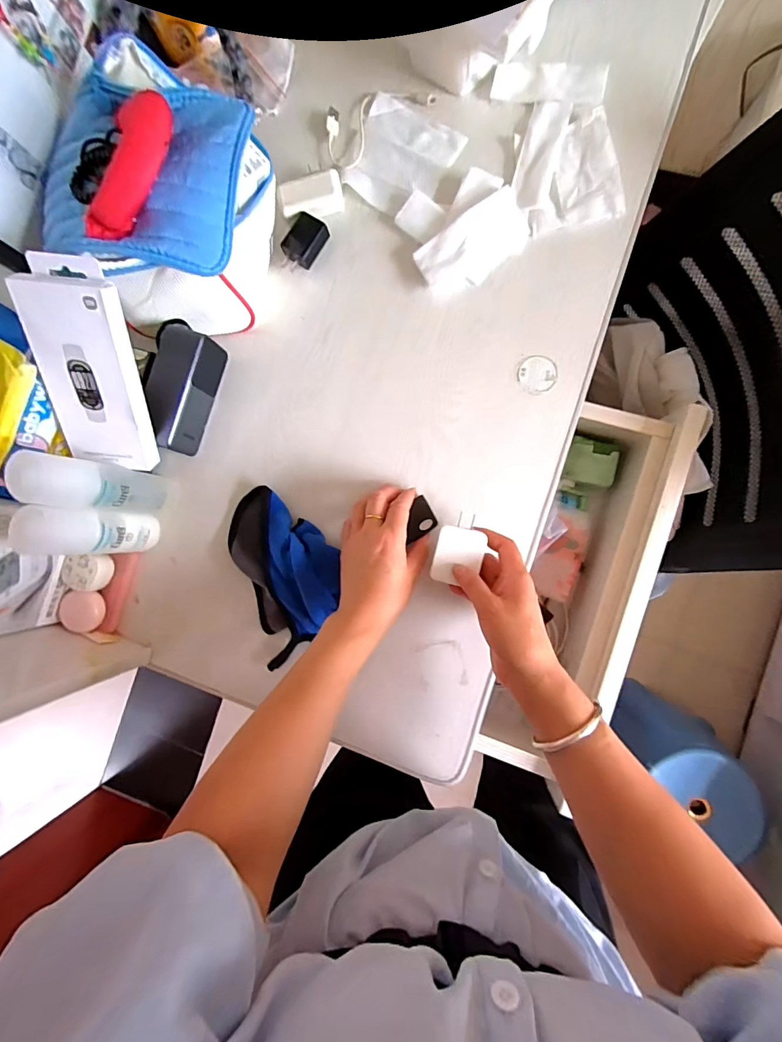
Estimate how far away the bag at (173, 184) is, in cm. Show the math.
Edge pixels: (139, 40), (139, 332)
Real span ≈ 30.0 cm
Span in the image = 332 − 40 = 292 px
Focal length ≈ 420 px
Distance = focal length × real span / span in the image = 420 × 30.0 / 292 = 43.2 cm
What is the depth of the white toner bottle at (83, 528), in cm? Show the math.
Edge pixels: (8, 529), (160, 535)
Real span ≈ 15.4 cm
Span in the image = √((160 − 8)² + (535 − 529)²) = 152 px
Distance = focal length × real span / span in the image = 420 × 15.4 / 152 = 42.6 cm
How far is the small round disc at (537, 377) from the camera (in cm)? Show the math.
Edge pixels: (515, 375), (558, 375)
Real span ≈ 4.5 cm
Span in the image = 558 − 515 = 43 px
Distance = focal length × real span / span in the image = 420 × 4.5 / 43 = 44.0 cm
